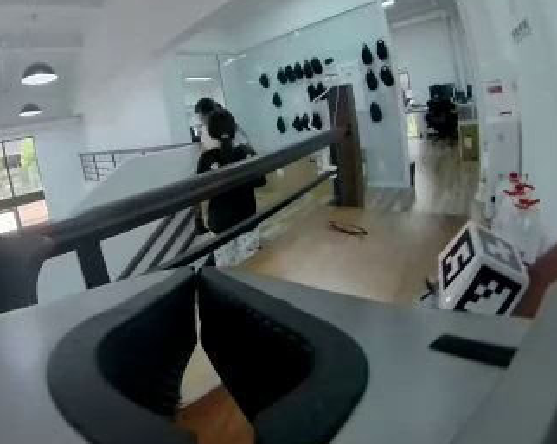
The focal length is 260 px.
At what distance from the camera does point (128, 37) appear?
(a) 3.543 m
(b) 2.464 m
(b)
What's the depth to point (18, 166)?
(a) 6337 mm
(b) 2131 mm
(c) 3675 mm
(c)
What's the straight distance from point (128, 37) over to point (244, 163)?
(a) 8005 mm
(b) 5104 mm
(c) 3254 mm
(c)
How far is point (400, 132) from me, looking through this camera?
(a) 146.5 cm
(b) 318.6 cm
(b)
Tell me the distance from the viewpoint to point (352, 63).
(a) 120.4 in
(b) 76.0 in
(a)
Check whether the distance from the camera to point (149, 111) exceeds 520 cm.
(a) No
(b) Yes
(a)
